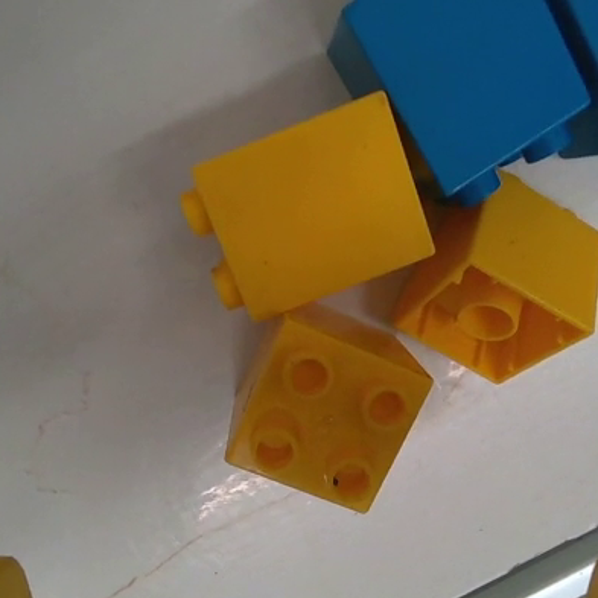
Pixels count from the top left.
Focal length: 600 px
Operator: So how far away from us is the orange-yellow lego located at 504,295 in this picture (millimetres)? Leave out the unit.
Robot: 126
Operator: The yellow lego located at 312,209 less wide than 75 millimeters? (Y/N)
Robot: Y.
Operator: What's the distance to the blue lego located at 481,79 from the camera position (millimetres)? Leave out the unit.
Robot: 107
